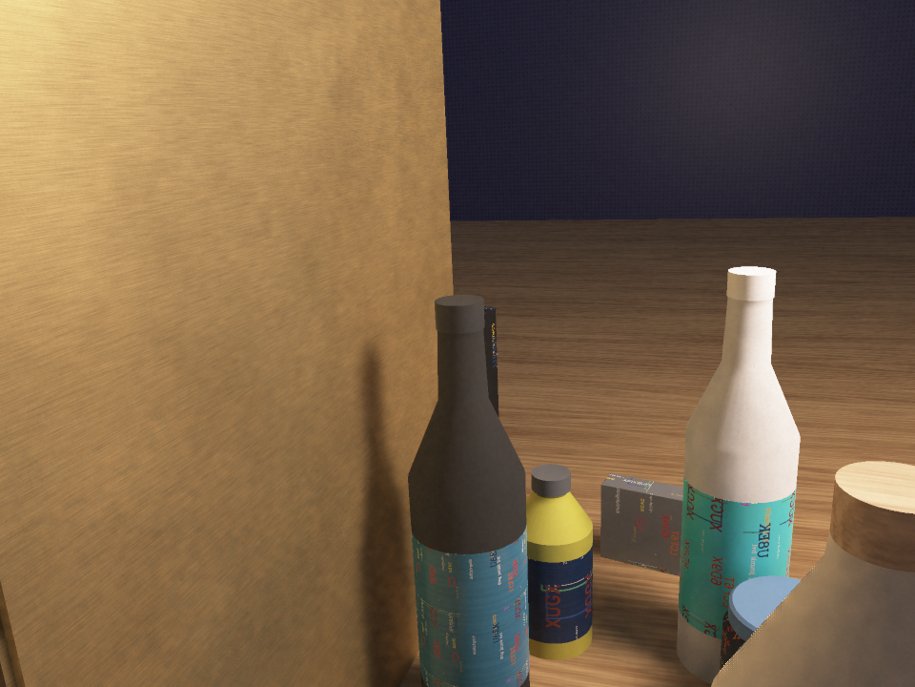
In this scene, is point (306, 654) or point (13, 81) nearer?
point (13, 81)

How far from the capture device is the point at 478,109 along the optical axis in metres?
3.061

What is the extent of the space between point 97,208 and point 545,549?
0.413 m

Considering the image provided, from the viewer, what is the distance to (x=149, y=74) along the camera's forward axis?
0.295 m

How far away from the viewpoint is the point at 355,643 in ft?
1.646

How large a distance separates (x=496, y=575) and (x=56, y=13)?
376mm

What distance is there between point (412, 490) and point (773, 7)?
2.781 metres

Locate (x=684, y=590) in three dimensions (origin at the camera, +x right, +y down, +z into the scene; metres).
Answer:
(0.169, 0.183, 0.578)

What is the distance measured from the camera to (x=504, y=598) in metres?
0.493

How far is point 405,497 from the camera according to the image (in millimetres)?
578

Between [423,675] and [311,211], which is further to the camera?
[423,675]

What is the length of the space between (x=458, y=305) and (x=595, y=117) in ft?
8.808

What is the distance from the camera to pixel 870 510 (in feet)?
0.633

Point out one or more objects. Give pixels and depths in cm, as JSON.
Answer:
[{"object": "bottle", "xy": [468, 521], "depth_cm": 47.1}]

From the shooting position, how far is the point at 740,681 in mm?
225

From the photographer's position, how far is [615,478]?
2.394ft

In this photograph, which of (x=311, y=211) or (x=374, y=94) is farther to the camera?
(x=374, y=94)

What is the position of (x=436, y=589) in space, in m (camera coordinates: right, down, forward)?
(-0.014, 0.155, 0.492)
